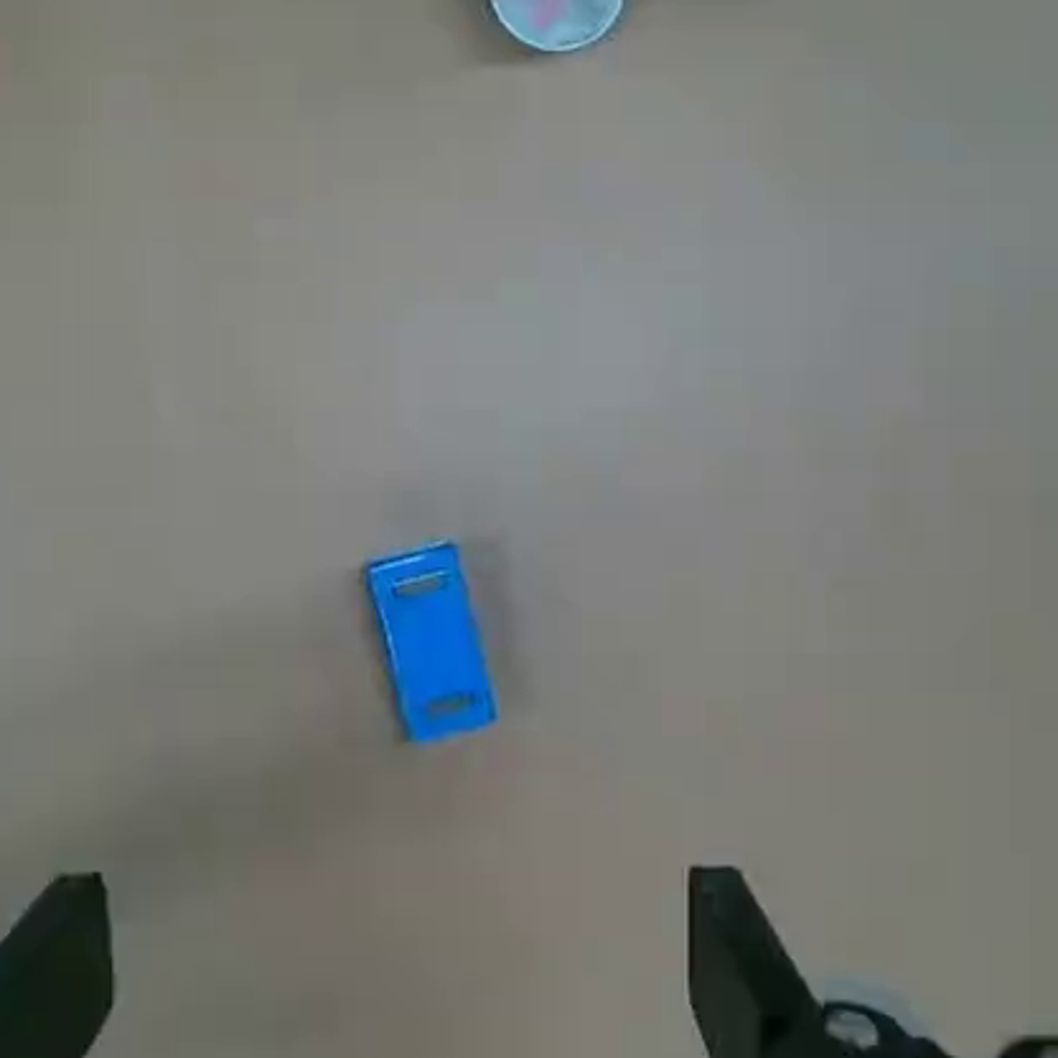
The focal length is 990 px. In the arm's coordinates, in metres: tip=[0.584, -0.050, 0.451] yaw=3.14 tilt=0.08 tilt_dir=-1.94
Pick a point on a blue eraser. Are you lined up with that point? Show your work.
Blue eraser: at (420, 591)
Going straight down, the gripper lands at: (428, 597)
Error right in the picture ≈ -0.004 m
Error up in the picture ≈ 0.004 m
Picture right, in the arm's axes = (cos(yaw), sin(yaw)) = (cos(3.14), sin(3.14)) = (-1.000, 0.002)
Picture up, in the arm's axes = (-sin(yaw), cos(yaw)) = (-0.002, -1.000)
Move = error right × picture right + error up × picture up = -0.004 × (-1.000, 0.002) + 0.004 × (-0.002, -1.000) = (0.004, -0.004) m
Target = tip + move = (0.584, -0.050) + (0.004, -0.004) = (0.588, -0.054) m
Distance to move = √(0.004² + (-0.004)²) = 0.006 m
Lined up (within 0.02 m)? 0.006 < 0.02, so yes
